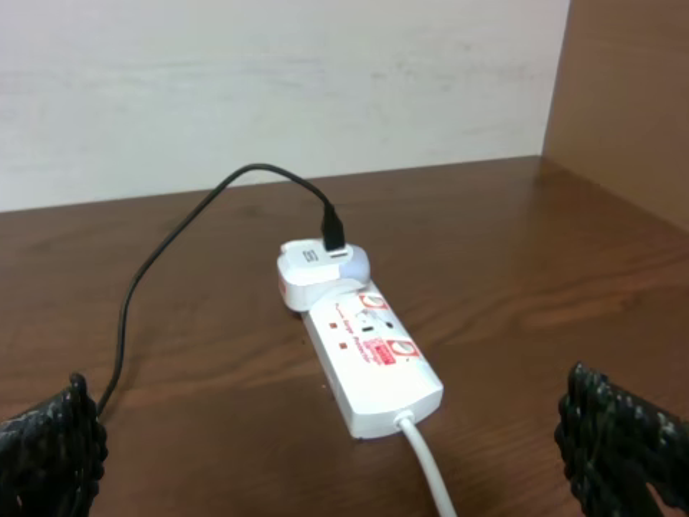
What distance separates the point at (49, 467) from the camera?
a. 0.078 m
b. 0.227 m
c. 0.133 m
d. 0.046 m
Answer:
a.
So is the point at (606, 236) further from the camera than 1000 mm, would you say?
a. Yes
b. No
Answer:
b.
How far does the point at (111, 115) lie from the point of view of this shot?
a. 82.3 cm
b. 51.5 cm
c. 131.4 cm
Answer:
b.
